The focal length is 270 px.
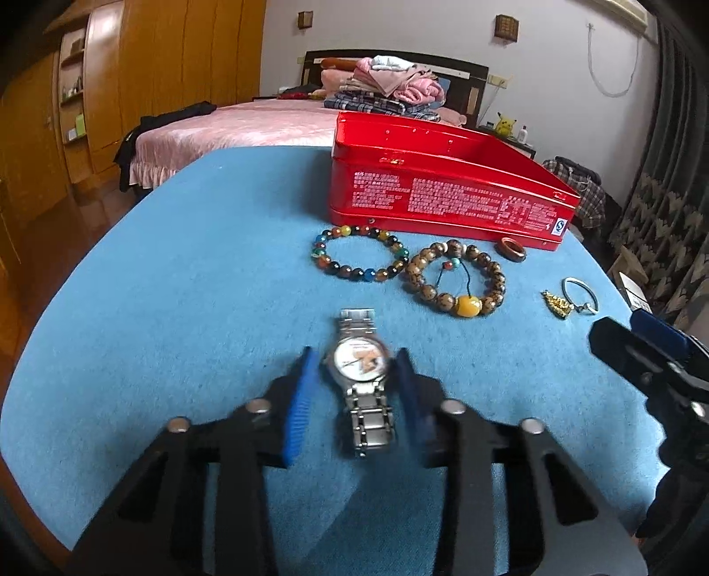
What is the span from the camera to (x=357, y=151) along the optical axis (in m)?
0.170

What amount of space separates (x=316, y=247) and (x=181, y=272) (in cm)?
9.7

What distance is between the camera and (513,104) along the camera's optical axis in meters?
1.563

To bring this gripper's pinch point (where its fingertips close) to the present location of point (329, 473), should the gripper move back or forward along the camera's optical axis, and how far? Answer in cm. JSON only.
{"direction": "back", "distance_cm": 4.3}

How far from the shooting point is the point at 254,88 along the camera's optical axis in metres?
2.670

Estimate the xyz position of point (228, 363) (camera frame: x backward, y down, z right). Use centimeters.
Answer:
(-11.7, 3.5, -6.1)

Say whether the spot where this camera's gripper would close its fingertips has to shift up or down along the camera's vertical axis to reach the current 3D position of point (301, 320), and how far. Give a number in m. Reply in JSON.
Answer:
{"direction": "up", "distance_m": 0.019}

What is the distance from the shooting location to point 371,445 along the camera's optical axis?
0.091 m

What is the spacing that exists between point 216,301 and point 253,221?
9.2cm

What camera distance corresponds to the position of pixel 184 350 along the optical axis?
0.387 feet

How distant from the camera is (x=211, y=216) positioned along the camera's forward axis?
214mm

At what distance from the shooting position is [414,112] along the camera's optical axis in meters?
1.141

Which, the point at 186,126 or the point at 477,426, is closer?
the point at 477,426

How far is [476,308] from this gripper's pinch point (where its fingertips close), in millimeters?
78

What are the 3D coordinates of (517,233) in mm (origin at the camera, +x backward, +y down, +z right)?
(-217, -53, 149)

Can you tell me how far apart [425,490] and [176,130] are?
4.299 ft

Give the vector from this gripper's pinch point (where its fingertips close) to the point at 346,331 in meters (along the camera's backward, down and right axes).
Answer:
(-0.002, -0.015, -0.005)

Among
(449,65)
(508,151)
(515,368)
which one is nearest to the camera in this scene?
(515,368)

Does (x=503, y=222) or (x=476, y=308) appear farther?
(x=503, y=222)

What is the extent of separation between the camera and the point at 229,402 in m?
0.103

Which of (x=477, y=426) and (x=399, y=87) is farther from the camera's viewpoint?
(x=399, y=87)

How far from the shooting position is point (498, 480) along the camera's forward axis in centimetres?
8.6

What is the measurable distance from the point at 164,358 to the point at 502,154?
444mm

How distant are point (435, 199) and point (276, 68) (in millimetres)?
3671

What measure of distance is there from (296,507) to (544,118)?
2.557 metres

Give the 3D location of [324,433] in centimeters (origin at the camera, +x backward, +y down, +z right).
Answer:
(-10.0, 5.8, -1.3)

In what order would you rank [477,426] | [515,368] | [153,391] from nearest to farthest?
[477,426] < [153,391] < [515,368]
